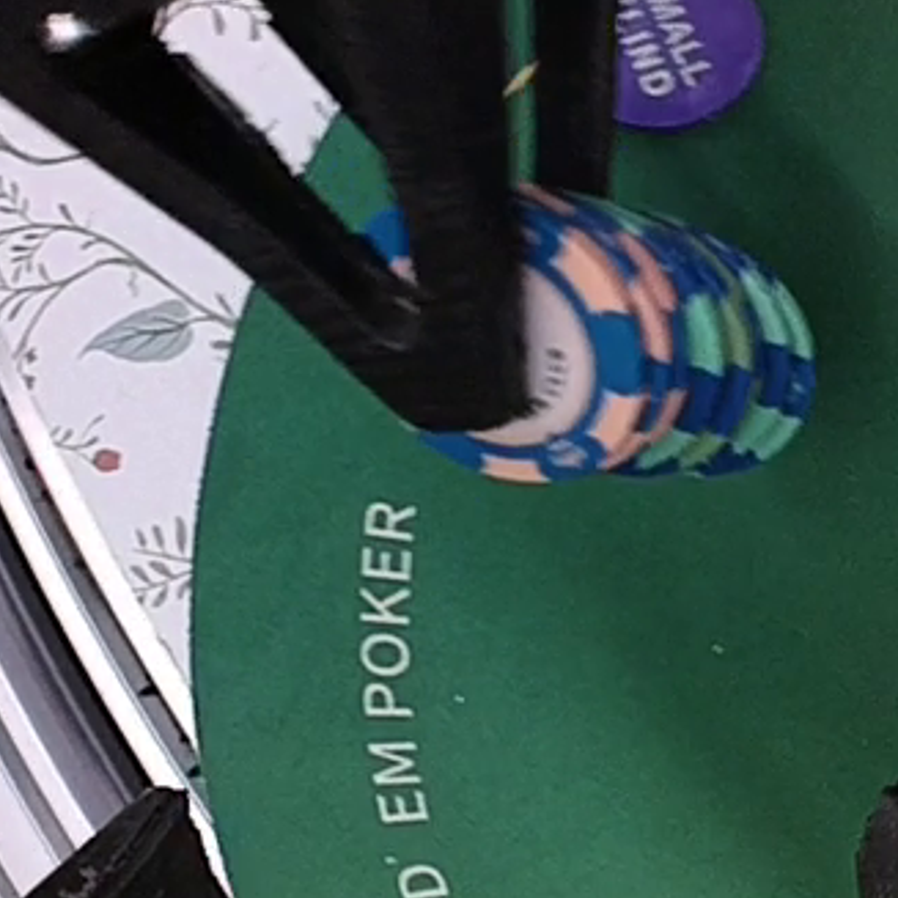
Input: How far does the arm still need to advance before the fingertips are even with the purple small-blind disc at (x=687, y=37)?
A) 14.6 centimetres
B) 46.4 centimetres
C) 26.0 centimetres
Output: A
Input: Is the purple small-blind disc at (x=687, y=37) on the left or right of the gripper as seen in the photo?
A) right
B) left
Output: A
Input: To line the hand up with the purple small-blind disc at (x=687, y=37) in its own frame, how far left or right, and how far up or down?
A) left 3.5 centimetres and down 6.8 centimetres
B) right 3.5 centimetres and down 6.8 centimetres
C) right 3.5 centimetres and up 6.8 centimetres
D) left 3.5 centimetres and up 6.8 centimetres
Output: C
